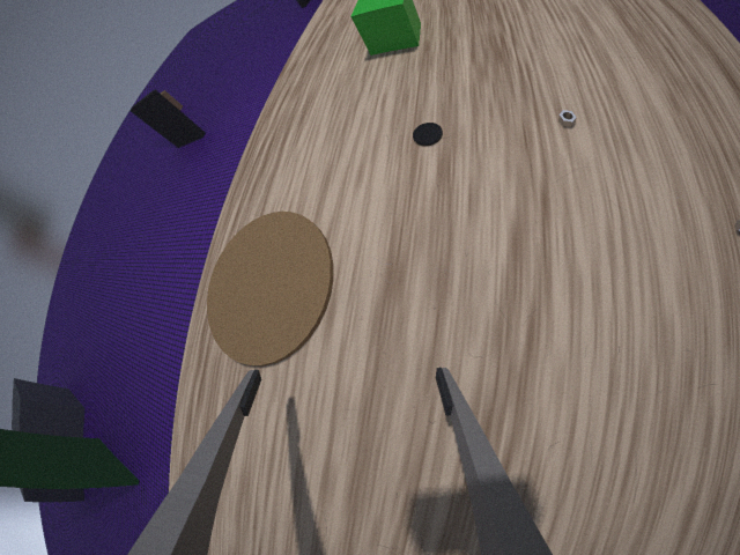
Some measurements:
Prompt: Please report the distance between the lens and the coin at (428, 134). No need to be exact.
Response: approximately 19 centimetres

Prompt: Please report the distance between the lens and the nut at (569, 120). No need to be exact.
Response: approximately 15 centimetres

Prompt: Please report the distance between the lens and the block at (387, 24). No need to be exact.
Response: approximately 21 centimetres

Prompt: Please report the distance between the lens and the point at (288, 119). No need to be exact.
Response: approximately 25 centimetres

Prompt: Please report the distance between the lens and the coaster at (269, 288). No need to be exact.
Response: approximately 19 centimetres

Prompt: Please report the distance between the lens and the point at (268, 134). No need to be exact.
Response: approximately 25 centimetres

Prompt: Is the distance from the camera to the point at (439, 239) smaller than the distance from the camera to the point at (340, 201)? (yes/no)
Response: yes

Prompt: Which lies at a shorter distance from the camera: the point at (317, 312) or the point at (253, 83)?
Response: the point at (317, 312)

